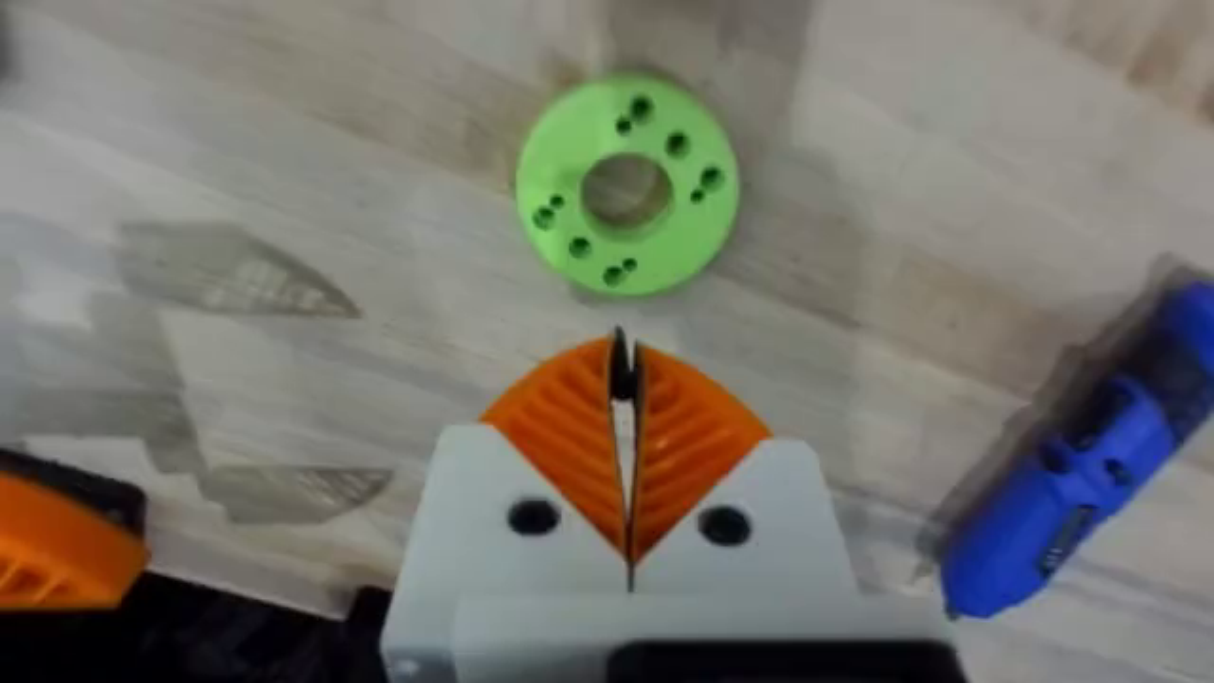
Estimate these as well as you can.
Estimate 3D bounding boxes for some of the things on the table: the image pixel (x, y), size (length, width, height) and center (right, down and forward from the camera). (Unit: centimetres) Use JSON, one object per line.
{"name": "green ring disc", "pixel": [649, 116], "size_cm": [8.6, 8.4, 2.1], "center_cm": [0.9, -6.3, 27.9]}

